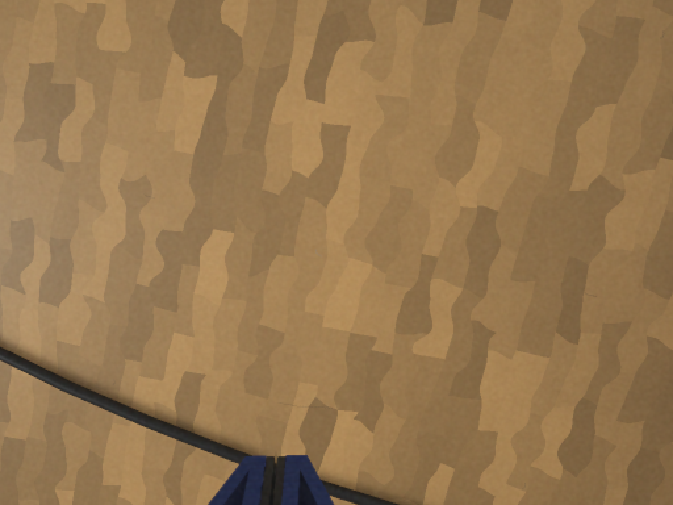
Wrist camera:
Q1. Quick one: depth of pixel column 100, row 337?
A1. 23.0 centimeters from the camera.

Q2. Quick one: depth of pixel column 565, row 48?
A2. 20.6 centimeters from the camera.

Q3. Quick one: depth of pixel column 197, row 94?
A3. 21.6 centimeters from the camera.

Q4. Quick one: depth of pixel column 534, row 147?
A4. 21.1 centimeters from the camera.

